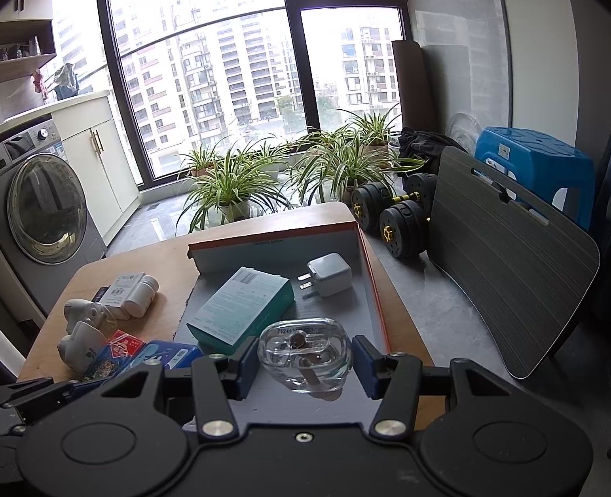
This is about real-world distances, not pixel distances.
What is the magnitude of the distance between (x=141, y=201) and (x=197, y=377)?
212.3 centimetres

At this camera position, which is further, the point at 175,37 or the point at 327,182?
the point at 175,37

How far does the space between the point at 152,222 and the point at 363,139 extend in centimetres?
124.1

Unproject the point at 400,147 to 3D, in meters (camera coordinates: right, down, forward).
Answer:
(0.449, -0.486, 1.307)

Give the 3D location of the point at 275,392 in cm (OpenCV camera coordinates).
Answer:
(-2.6, 12.2, 23.0)

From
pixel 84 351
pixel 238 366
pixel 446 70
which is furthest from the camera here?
pixel 446 70

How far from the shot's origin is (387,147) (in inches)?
59.17

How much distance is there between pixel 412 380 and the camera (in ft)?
0.243

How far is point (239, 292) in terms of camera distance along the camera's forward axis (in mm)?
303

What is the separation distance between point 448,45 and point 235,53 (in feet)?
3.974

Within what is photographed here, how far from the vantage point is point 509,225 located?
1.775 feet

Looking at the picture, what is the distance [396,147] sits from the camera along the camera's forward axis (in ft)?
4.773

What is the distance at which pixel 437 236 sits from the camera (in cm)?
85.8

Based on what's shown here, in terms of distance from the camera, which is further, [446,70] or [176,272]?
[446,70]

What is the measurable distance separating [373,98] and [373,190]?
1031 mm

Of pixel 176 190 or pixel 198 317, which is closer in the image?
pixel 198 317

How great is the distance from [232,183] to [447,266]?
0.903m

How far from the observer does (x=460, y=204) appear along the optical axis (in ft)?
2.378

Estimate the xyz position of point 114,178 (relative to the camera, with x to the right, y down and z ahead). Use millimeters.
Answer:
(-1171, -457, 1518)

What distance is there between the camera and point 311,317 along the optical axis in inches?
11.76

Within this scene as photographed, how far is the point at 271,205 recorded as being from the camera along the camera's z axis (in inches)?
48.80

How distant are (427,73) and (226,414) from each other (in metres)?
1.865

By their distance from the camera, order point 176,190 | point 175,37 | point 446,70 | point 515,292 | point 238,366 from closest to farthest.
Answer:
point 238,366 → point 515,292 → point 446,70 → point 175,37 → point 176,190
